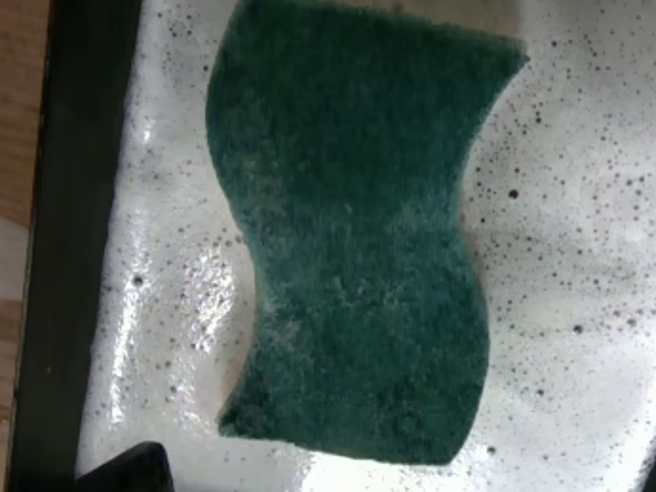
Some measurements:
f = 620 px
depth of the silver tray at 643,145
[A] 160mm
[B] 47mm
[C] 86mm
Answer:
A
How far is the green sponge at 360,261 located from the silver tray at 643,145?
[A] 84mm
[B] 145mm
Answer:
A
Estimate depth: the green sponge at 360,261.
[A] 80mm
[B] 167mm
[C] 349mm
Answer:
B
